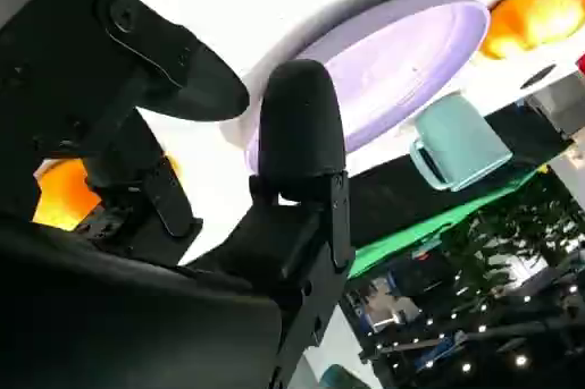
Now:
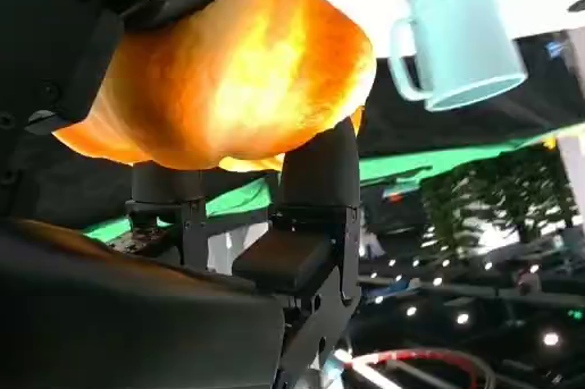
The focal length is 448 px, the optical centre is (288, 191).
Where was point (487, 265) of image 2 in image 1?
[526, 299]
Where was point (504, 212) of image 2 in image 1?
[524, 241]
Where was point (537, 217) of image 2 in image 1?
[557, 237]
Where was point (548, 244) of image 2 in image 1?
[577, 260]
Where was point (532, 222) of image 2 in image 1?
[553, 244]
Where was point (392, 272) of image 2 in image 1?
[433, 332]
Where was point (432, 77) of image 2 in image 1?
[450, 173]
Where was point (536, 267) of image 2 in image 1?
[575, 287]
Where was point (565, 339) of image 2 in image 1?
out of view
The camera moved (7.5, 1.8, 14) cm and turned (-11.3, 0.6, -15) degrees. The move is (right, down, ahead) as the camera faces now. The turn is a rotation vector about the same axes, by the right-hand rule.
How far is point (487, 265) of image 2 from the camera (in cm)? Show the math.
Same point in image 1: (526, 299)
Lens distortion: small
Without the rotation = (526, 299) rotated by (11.3, -0.6, 15) degrees = (488, 263)
Parallax in y = 263 - 265 = -2 px, too small to triangulate
Depth by eye ≈ 454.7 cm
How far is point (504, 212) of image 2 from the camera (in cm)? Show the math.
Same point in image 1: (524, 241)
Lens distortion: small
Without the rotation = (524, 241) rotated by (11.3, -0.6, 15) degrees = (505, 211)
Parallax in x = 505 - 504 = 1 px, too small to triangulate
Depth by eye ≈ 380.4 cm
